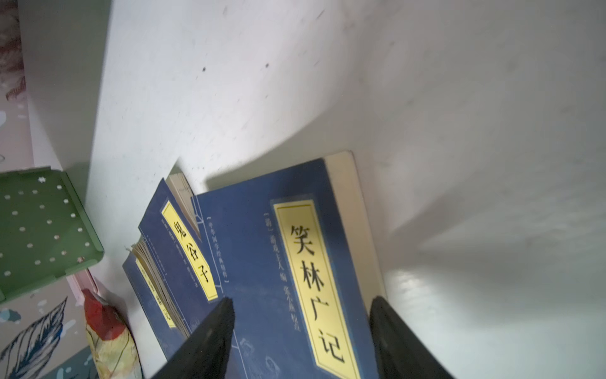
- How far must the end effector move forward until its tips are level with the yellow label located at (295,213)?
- ~2.6 cm
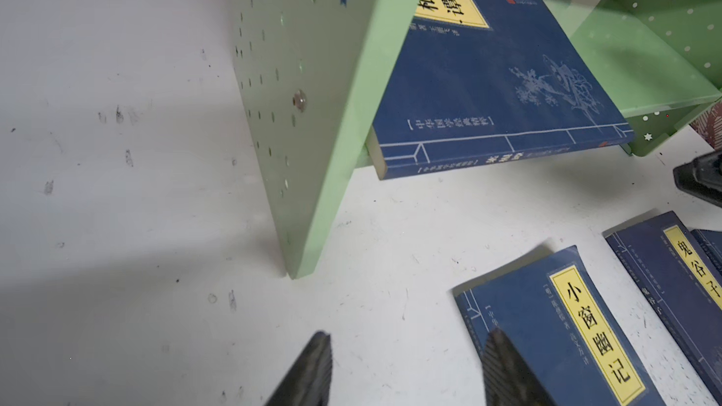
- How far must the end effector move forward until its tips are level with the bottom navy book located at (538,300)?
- ~12.3 cm
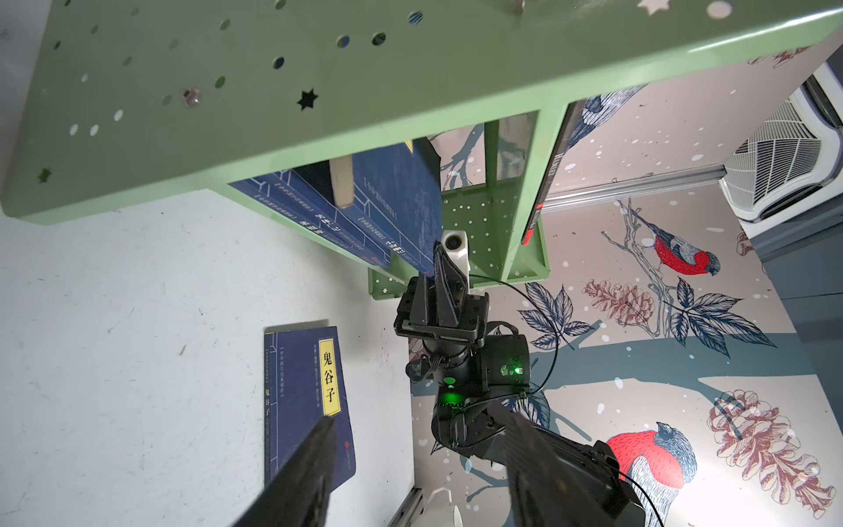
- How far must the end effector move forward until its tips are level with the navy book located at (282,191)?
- ~9.5 cm
